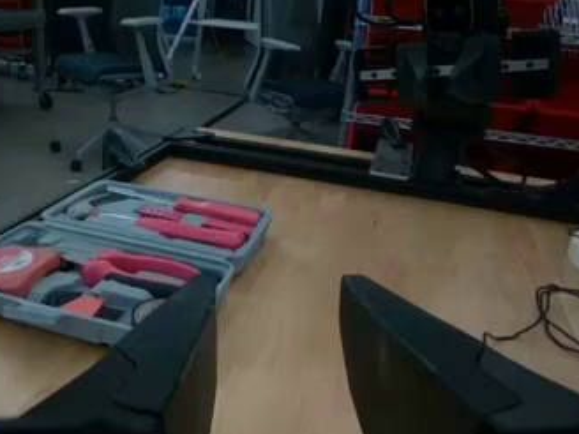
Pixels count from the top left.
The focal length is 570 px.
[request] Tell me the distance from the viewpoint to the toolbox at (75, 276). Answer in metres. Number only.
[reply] 0.449
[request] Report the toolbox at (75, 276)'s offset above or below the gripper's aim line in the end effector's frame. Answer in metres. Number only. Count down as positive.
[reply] 0.151
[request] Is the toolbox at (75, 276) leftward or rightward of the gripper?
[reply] left
